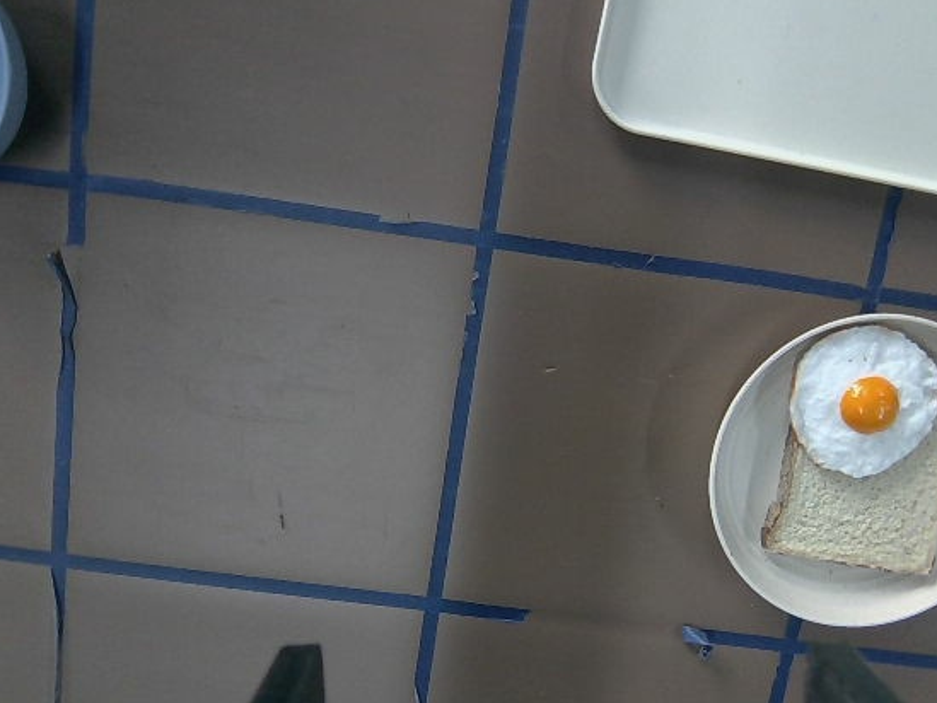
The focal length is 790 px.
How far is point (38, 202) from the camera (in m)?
0.464
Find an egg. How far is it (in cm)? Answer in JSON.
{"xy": [864, 393], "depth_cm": 46.5}
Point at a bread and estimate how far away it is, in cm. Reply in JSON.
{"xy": [879, 521], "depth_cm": 49.6}
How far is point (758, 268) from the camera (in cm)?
48.3
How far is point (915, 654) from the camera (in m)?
0.536
